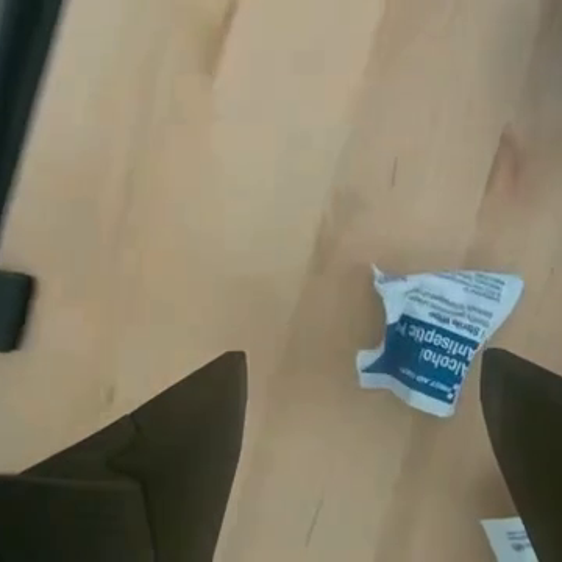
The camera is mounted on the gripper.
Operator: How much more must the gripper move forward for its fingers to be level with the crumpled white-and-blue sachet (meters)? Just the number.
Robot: 0.040
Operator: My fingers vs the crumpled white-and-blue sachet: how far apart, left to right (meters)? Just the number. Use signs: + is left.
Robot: -0.022
